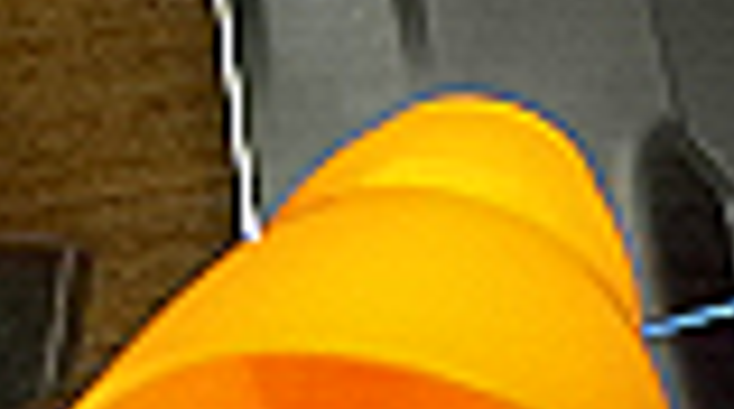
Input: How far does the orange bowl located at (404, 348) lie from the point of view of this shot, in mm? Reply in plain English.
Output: It's about 89 millimeters away.
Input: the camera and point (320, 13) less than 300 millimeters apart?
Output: no
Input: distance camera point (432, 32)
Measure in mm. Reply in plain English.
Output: Point (432, 32) sits about 438 millimeters away.
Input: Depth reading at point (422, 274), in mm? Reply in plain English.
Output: Around 101 millimeters.
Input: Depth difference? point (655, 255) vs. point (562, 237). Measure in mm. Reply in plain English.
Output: Roughly 290 millimeters.
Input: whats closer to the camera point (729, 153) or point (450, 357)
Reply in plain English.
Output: Point (450, 357), it seems.
